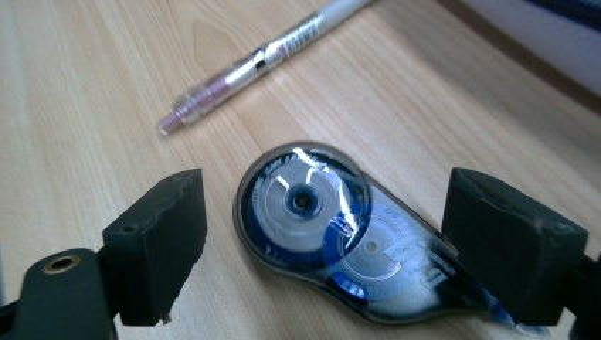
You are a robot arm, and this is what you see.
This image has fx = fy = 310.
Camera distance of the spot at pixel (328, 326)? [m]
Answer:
0.103 metres.
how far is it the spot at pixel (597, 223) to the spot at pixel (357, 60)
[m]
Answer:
0.113 metres.
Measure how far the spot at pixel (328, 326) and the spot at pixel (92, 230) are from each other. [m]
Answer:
0.105 metres.
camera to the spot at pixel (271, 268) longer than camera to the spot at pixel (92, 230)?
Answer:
Nope.
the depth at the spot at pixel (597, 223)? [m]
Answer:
0.105 metres.
